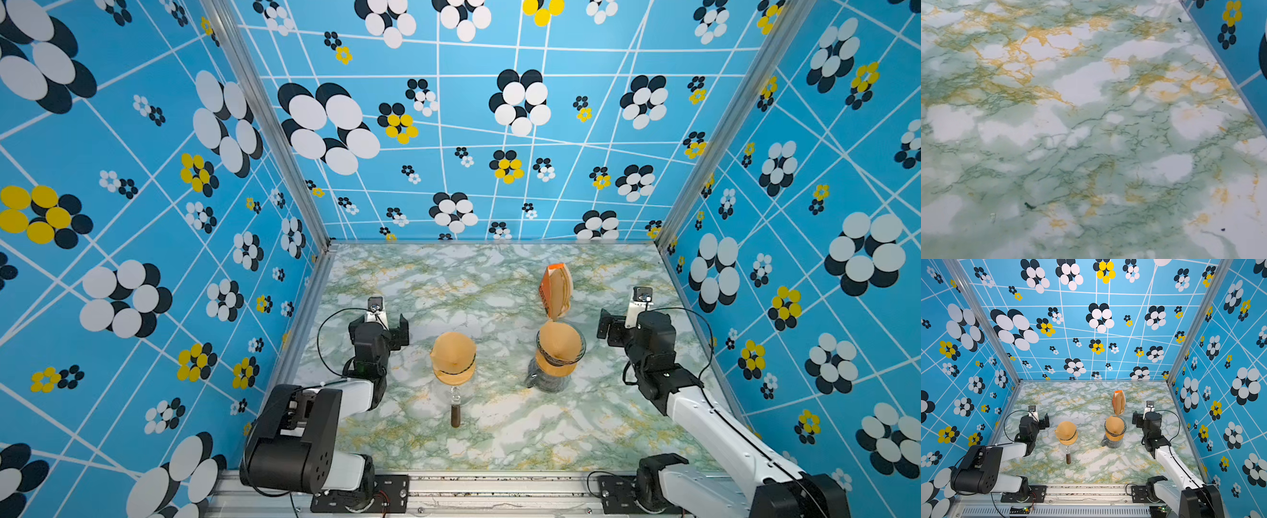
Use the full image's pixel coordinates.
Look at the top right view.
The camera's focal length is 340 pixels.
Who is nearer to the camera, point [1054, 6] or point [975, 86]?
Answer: Point [975, 86].
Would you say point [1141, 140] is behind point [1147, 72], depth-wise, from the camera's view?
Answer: No.
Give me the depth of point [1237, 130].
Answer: 38.2 centimeters.
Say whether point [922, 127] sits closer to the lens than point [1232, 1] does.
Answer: Yes.
